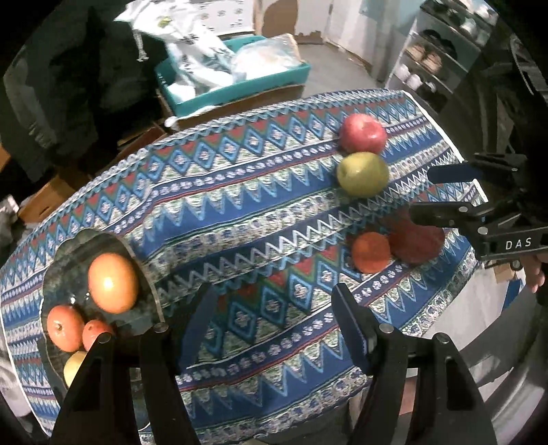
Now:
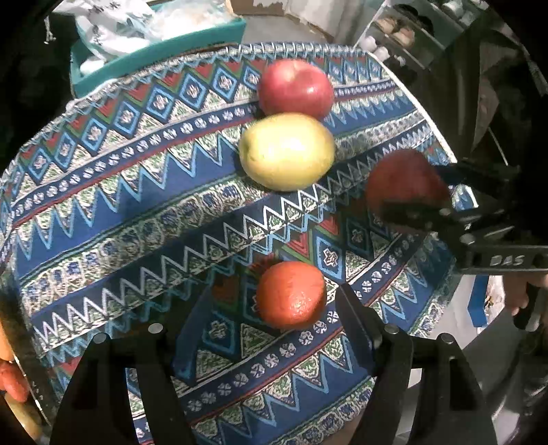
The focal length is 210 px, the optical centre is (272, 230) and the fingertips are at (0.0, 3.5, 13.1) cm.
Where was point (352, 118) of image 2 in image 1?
[397, 150]
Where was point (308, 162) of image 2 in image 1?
[374, 181]
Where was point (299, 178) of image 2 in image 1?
[370, 189]
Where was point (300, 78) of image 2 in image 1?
[367, 128]
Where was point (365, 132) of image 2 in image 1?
[406, 161]
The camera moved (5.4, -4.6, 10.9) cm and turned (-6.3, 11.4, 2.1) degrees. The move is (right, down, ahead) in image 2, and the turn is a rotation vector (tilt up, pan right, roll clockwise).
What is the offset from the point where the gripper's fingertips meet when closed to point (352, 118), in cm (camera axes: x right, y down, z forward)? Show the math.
Match in image 1: (397, 150)
Lens distortion: too large to triangulate
Estimated depth ≈ 23.2 cm
Right of the camera ≈ 10.4 cm
Down from the camera ≈ -14.6 cm
From the fingertips = (right, down, depth) - fingertips = (10.4, -14.6, 23.2) - (0.0, 3.5, 13.1) = (10.4, -18.1, 10.1) cm
If I closed now, would that point be between the fingertips? no
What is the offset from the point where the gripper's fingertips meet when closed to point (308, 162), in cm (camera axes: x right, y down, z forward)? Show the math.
Match in image 1: (374, 181)
Lens distortion: too large to triangulate
Estimated depth ≈ 13.7 cm
Right of the camera ≈ 2.4 cm
Down from the camera ≈ -4.6 cm
From the fingertips = (right, down, depth) - fingertips = (2.4, -4.6, 13.7) - (0.0, 3.5, 13.1) = (2.4, -8.1, 0.6) cm
If I closed now, would that point be between the fingertips? no
